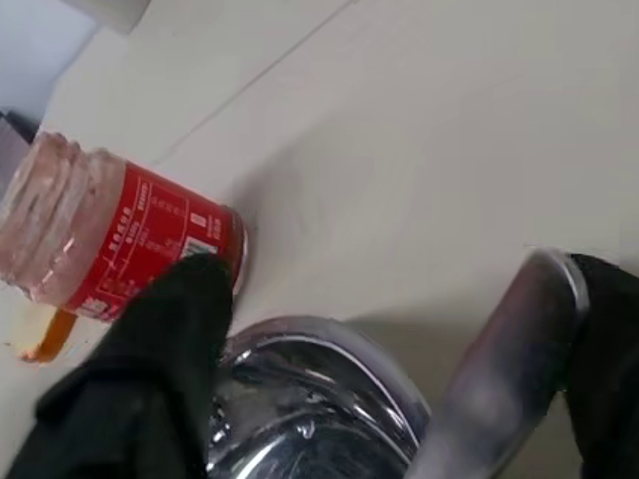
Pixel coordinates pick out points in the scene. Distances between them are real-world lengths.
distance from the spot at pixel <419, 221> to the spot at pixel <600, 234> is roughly 5.4 cm
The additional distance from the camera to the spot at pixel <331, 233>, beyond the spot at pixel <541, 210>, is 6.3 cm.
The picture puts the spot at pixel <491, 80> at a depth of 16.6 cm.
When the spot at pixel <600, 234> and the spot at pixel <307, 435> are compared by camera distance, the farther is the spot at pixel <307, 435>.
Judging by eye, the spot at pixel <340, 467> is 14.3 cm from the camera.
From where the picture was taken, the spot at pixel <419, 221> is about 16.8 cm away.
